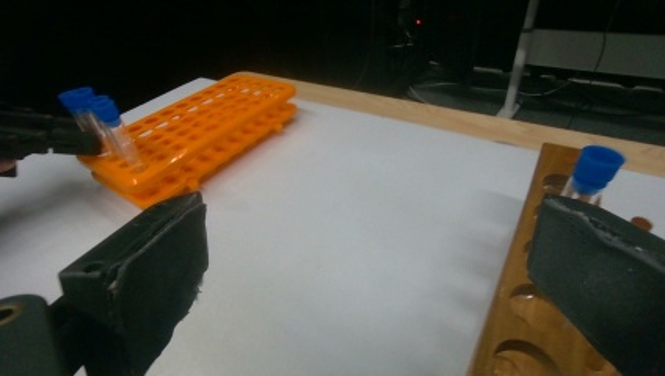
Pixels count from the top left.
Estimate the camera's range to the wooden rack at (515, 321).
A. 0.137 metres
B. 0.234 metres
A
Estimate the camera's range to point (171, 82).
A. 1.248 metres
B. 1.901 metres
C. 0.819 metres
A
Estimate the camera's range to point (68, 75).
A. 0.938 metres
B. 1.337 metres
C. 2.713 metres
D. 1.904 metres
A
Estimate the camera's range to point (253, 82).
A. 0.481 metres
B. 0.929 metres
A
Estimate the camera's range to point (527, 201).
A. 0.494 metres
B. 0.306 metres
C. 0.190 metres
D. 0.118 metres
C
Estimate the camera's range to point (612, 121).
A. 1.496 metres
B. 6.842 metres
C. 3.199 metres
A
